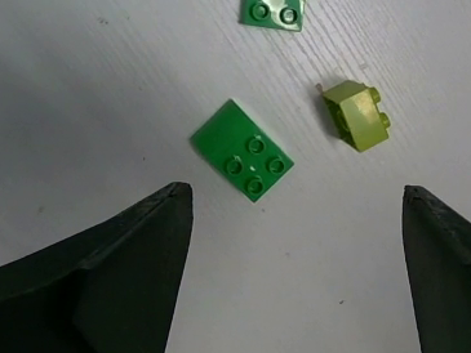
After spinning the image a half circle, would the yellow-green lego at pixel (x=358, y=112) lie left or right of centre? left
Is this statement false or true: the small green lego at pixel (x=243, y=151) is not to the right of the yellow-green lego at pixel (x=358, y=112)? true
